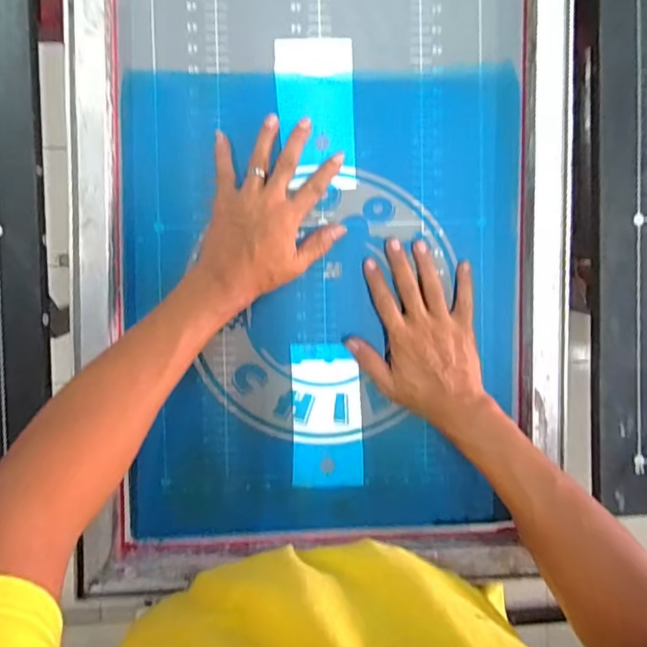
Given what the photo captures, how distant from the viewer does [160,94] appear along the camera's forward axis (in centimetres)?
45.6

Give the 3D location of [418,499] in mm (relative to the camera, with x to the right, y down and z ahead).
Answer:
(96, 172, 535)

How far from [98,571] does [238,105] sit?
18.12 inches

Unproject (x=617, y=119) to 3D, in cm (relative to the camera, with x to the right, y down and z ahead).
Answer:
(30.0, -21.2, 48.4)

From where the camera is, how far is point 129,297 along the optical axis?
1.587 ft

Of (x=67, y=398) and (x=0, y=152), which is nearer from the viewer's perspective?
(x=67, y=398)

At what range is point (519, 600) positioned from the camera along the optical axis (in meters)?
0.694

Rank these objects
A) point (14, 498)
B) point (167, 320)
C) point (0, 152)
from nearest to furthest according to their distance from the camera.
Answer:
1. point (14, 498)
2. point (167, 320)
3. point (0, 152)

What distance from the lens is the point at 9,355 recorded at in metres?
0.492

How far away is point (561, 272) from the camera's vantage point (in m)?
0.477

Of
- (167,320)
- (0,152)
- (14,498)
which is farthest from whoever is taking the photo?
(0,152)

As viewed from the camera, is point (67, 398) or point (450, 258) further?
point (450, 258)

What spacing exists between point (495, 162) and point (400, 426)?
0.920 feet

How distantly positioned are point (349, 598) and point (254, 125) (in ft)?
1.290

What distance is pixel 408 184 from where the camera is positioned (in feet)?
1.579

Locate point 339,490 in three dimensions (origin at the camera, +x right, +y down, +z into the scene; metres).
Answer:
(0.016, 0.161, 0.529)

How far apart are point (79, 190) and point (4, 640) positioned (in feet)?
1.087

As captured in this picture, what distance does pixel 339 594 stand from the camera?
0.347 m

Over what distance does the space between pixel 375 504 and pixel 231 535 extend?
150mm

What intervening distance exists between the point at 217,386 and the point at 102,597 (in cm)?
22.3

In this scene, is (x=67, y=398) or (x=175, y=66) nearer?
(x=67, y=398)

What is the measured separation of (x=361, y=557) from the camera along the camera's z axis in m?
0.396

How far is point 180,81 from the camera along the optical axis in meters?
0.455
